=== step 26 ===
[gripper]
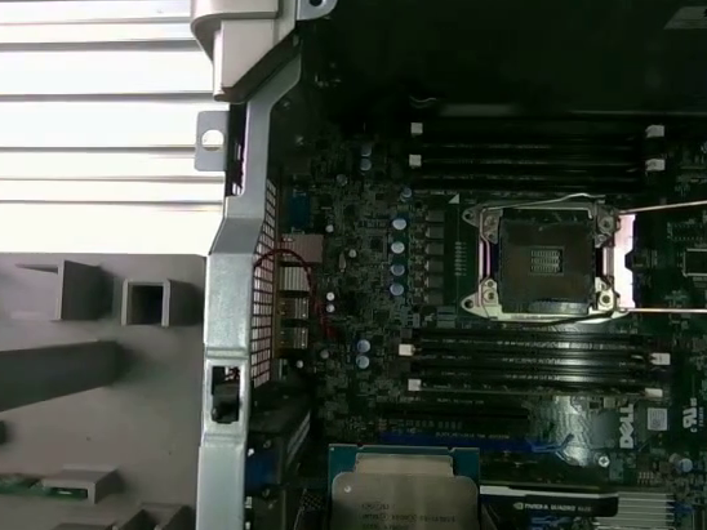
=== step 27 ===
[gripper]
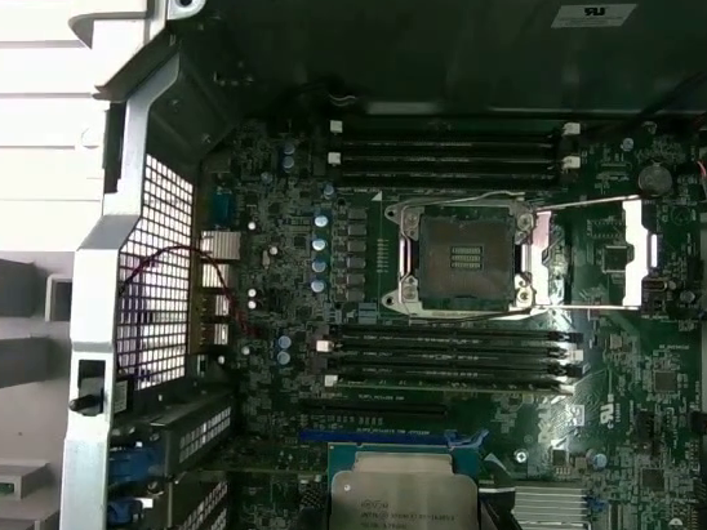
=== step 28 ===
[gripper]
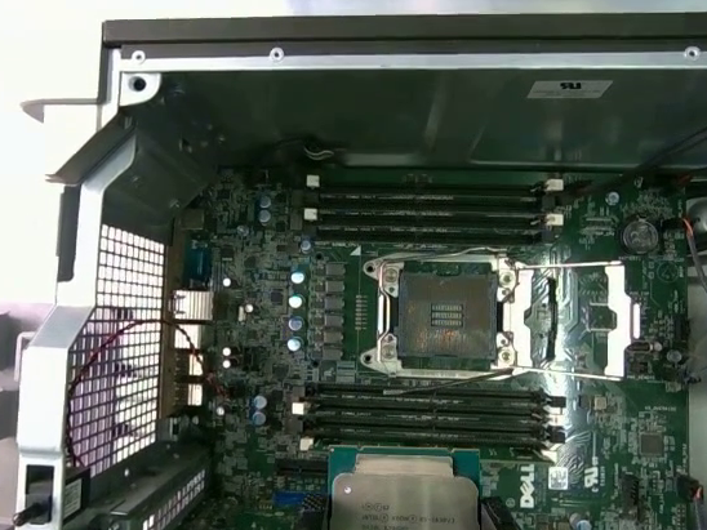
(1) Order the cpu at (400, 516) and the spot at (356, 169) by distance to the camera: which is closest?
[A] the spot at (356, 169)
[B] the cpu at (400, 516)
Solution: [B] the cpu at (400, 516)
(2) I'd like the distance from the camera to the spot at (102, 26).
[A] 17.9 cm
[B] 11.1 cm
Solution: [A] 17.9 cm
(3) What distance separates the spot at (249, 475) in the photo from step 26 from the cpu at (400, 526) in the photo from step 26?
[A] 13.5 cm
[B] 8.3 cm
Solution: [B] 8.3 cm
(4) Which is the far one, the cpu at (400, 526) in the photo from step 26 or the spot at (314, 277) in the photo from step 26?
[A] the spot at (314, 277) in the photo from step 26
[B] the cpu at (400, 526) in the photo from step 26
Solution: [A] the spot at (314, 277) in the photo from step 26
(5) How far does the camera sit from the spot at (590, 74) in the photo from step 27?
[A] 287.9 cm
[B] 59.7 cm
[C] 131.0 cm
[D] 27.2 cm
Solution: [D] 27.2 cm
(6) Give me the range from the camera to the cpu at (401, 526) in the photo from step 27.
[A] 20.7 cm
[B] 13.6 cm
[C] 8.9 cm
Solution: [B] 13.6 cm
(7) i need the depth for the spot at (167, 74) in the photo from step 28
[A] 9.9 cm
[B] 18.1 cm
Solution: [B] 18.1 cm
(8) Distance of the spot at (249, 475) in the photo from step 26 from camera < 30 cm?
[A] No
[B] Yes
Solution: [B] Yes
